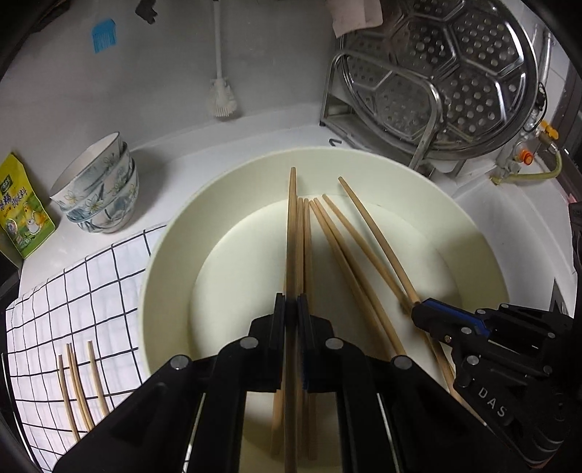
Of the white brush at x=221, y=98 and the wide cream basin at x=164, y=255, the one nearer the lens is the wide cream basin.
The distance of the white brush at x=221, y=98 from the wide cream basin at x=164, y=255 is about 25.5 cm.
The nearer to the camera, of the spot at x=264, y=373 and the spot at x=214, y=118, is the spot at x=264, y=373.
The z-distance from the camera to the spot at x=160, y=243 is 13.0 cm.
